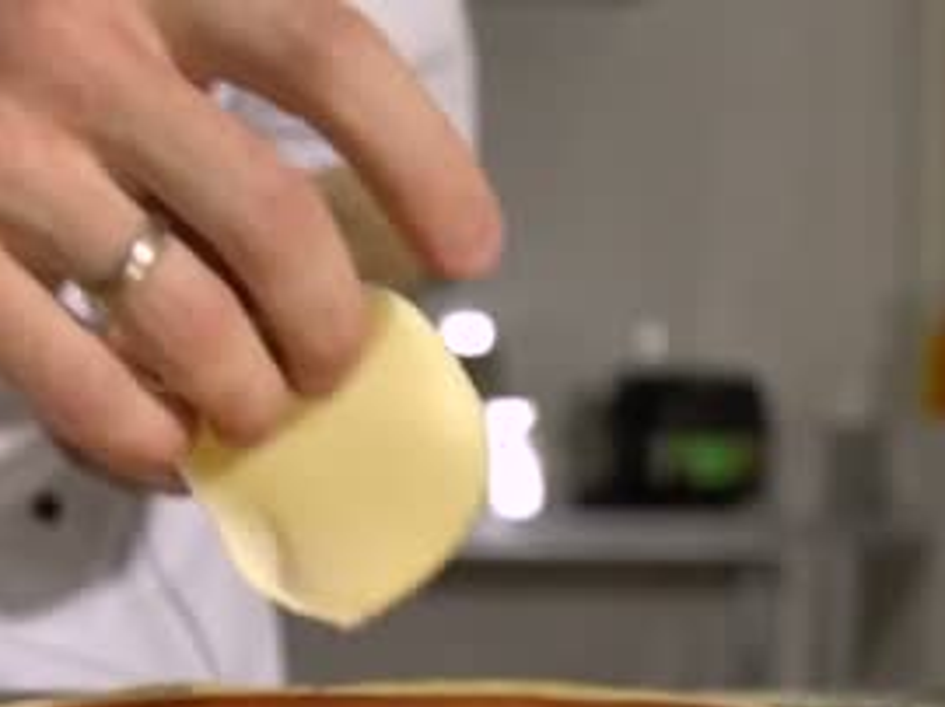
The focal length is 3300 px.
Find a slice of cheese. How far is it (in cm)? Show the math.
Position in the image: (355, 481)
Edges: (257, 586), (460, 365)
Size in pixels = √((460 − 257)² + (586 − 365)²) = 300 px
Physical size ≈ 7.5 cm
Depth = focal length × physical size ÷ size in pixels = 3300 × 7.5 ÷ 300 = 82.5 cm
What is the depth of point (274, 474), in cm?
81.9
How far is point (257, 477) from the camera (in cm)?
82.0
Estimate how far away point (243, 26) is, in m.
0.740
